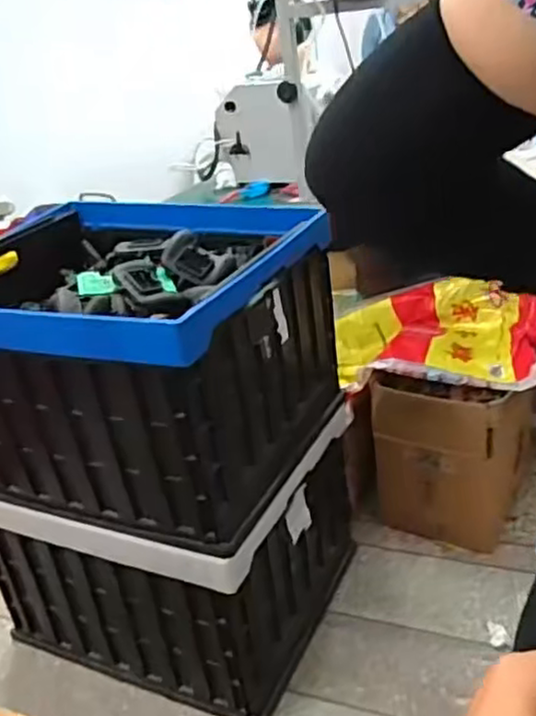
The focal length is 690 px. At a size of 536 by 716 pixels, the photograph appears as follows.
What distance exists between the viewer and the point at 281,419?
121.8 centimetres

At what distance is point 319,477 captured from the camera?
137.5 centimetres

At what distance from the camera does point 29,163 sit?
2.434m

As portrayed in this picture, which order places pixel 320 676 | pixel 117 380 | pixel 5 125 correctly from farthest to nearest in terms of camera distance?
pixel 5 125
pixel 320 676
pixel 117 380

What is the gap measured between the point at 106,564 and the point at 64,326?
505mm

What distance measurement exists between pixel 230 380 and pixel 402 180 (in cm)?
64.1

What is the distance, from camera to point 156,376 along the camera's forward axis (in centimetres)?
98.3

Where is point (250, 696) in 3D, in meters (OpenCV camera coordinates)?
(-0.031, 0.604, 1.251)

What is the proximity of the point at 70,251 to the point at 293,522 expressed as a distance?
726mm

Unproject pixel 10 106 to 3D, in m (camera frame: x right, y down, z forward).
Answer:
(-0.869, -0.852, 2.377)

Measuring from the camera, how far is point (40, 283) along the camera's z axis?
4.618 ft

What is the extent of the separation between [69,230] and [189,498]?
2.304 ft

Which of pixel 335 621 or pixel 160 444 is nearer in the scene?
pixel 160 444

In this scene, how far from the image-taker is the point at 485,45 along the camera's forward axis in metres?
0.338

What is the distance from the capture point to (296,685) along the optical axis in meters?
1.337

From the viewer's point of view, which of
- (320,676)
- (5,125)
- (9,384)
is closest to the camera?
(9,384)

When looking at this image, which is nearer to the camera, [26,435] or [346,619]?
[26,435]

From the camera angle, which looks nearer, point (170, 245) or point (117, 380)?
point (117, 380)

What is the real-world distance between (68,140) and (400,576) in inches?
77.49

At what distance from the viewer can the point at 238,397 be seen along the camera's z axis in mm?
1083

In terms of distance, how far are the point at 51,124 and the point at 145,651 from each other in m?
1.934

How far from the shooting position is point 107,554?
4.131ft

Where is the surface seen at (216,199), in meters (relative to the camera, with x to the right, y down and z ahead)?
(-0.138, -0.431, 1.887)
